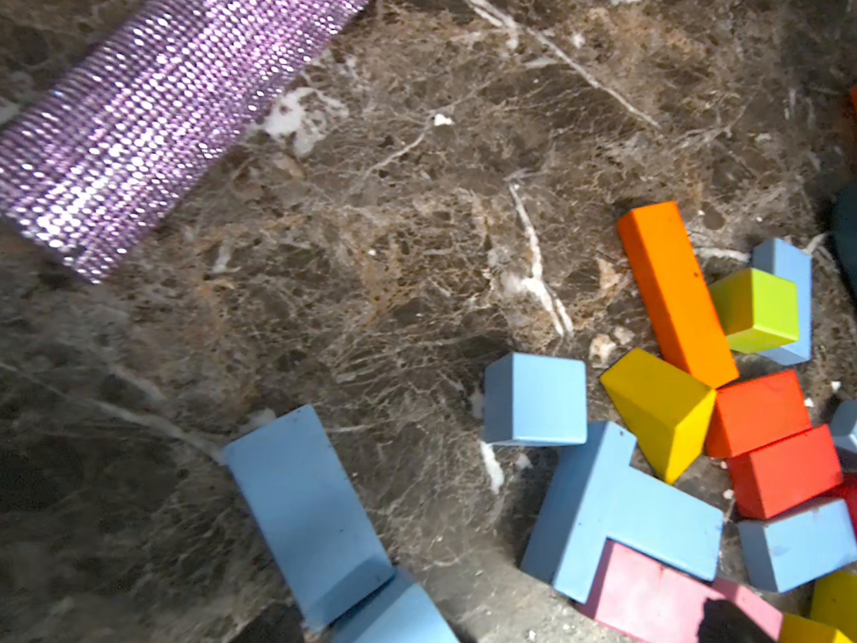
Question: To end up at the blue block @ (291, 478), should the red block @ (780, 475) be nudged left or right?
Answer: left

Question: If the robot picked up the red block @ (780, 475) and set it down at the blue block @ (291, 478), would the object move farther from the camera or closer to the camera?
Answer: closer

